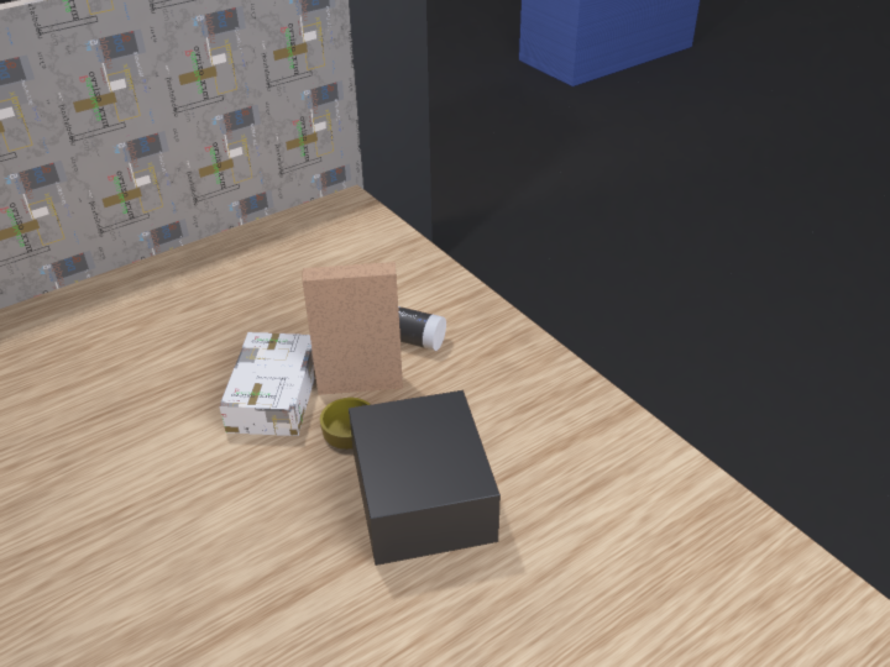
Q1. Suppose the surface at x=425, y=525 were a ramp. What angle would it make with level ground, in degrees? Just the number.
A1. 90

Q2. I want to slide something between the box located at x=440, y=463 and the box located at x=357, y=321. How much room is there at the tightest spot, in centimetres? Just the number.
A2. 10

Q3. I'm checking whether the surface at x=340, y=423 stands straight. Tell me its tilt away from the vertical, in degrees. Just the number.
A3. 90

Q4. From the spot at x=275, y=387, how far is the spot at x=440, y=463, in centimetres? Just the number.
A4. 26

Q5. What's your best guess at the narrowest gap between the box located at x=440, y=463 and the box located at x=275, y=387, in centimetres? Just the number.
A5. 8

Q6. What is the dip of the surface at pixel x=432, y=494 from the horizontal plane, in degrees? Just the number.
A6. 0

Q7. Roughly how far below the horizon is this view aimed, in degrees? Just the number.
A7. 39

